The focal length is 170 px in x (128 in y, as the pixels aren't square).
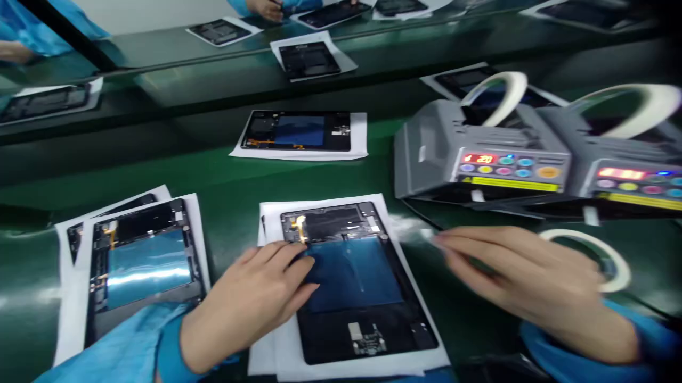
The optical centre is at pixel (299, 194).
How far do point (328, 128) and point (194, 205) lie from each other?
0.350m

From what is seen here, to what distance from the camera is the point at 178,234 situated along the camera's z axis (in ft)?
0.929

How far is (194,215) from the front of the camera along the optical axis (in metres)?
0.301

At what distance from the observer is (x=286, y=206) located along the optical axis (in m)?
0.291

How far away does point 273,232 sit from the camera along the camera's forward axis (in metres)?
0.275

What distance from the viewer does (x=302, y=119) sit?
41.2cm

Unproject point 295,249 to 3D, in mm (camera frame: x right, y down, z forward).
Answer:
(-5, 85, 199)

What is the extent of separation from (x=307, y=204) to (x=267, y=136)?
23.6 cm

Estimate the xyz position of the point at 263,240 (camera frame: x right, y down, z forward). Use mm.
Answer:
(-56, 97, 271)

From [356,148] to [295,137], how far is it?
0.137 meters

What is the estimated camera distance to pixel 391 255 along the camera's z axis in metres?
0.248

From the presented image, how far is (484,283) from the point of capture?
0.479ft

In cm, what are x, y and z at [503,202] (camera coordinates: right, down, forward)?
(27.5, 1.5, 23.0)

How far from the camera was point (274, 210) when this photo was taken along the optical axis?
0.291 m

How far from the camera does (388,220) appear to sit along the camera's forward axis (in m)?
0.277
